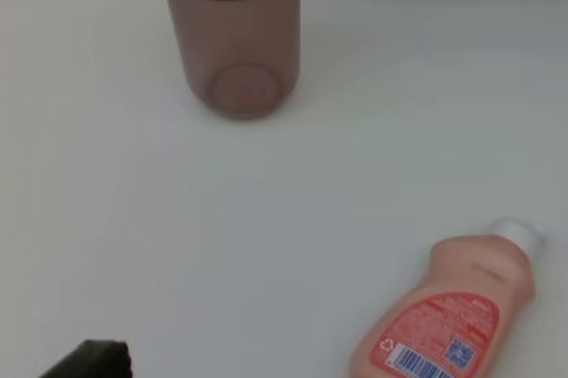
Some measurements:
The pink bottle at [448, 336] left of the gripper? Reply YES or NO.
NO

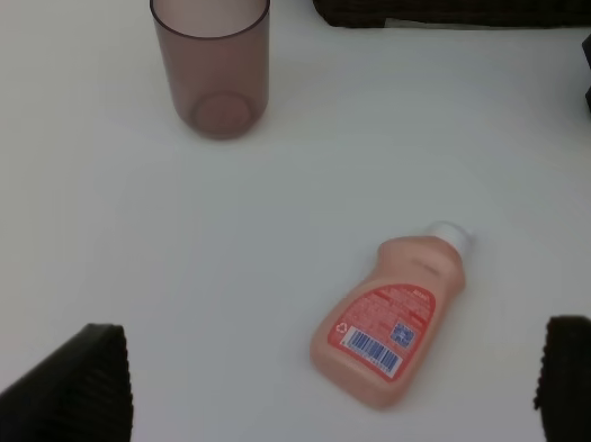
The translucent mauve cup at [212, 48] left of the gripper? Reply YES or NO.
YES

